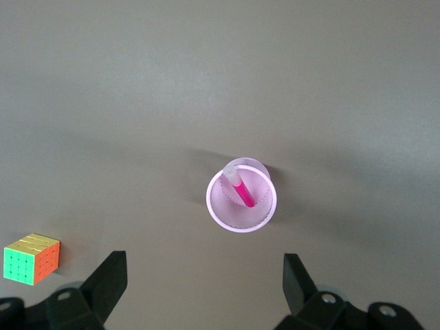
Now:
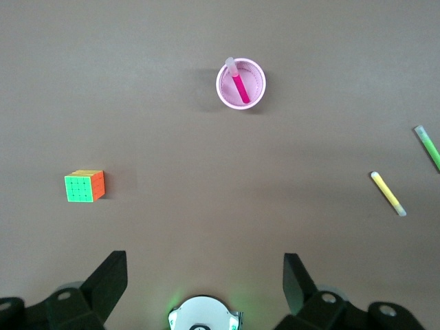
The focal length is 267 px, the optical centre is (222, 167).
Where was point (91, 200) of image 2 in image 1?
[32, 283]
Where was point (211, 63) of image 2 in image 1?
[213, 145]
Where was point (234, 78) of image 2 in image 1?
[235, 187]
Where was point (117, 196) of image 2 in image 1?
[72, 274]
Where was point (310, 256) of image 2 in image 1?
out of view
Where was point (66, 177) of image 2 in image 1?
[6, 249]
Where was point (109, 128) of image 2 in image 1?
[75, 194]
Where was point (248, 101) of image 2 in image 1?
[252, 204]
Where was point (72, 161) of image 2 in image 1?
[26, 222]
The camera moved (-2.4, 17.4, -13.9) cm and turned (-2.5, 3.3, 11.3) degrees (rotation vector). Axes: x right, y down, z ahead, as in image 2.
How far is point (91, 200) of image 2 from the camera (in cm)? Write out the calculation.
Match in image 1: (32, 283)
Lens distortion: small
Without the rotation = (32, 283) rotated by (2.5, -3.3, -11.3) degrees = (39, 311)
Disparity in y = 311 - 200 = 111 px
Pixels from centre = 311 - 167 = 144 px
Depth = (focal length * move down - pixels from centre * move ahead) / disparity = (267 * 17.4 - 144 * (-13.9)) / 111 = (4645.8 - (-2001.6)) / 111 = 6647.4 / 111 = 59.9 cm
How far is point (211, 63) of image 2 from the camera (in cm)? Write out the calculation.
Match in image 1: (213, 145)
Lens distortion: small
Without the rotation = (213, 145) rotated by (2.5, -3.3, -11.3) degrees = (192, 137)
Disparity in y = 137 - 63 = 74 px
Pixels from centre = 137 - 167 = -30 px
Depth = (focal length * move down - pixels from centre * move ahead) / disparity = (267 * 17.4 - (-30) * (-13.9)) / 74 = (4645.8 - 417) / 74 = 4228.8 / 74 = 57.1 cm
